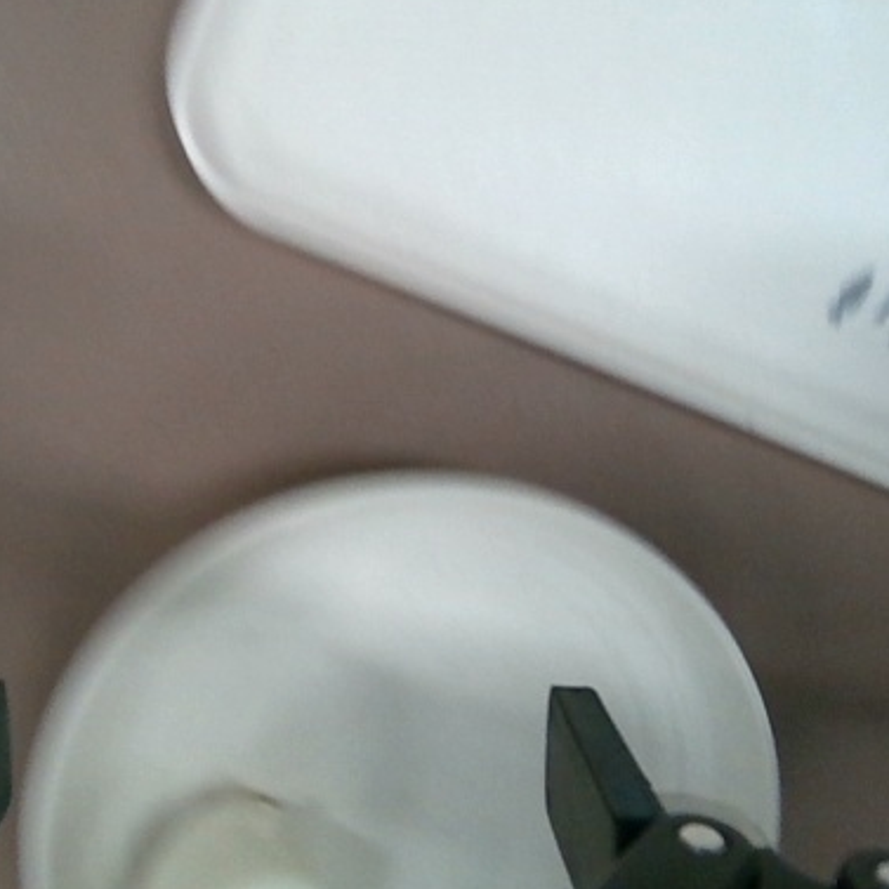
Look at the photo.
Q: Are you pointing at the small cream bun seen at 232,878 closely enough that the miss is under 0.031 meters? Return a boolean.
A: false
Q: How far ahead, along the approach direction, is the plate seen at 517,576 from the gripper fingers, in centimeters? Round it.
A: Approx. 8 centimeters.
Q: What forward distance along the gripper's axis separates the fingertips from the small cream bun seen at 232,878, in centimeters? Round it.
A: The small cream bun seen at 232,878: 7 centimeters.
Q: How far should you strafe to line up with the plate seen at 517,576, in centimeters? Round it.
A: Roughly 6 centimeters to the right.
